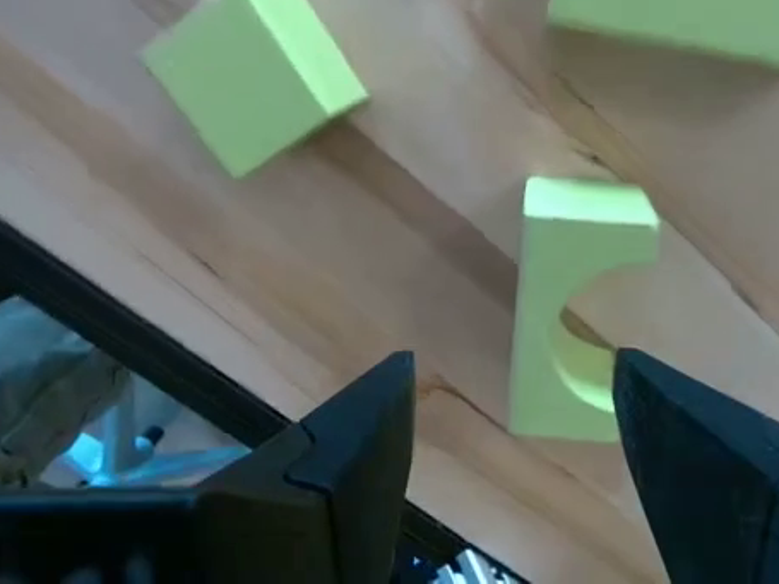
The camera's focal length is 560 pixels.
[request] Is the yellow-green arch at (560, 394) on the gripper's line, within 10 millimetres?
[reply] No
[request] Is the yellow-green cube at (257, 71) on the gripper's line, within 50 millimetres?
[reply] No
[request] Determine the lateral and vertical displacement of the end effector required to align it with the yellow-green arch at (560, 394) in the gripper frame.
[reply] It's 14 millimetres right and 22 millimetres down.
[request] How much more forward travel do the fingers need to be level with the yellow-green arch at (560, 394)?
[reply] Close to 27 millimetres.
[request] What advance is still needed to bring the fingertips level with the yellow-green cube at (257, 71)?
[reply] Roughly 27 millimetres.
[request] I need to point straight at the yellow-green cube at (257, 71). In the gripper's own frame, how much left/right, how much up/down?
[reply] The gripper should go 54 millimetres left and 56 millimetres up.
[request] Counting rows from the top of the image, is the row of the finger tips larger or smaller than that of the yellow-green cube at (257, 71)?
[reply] The row number is larger for the finger tips.
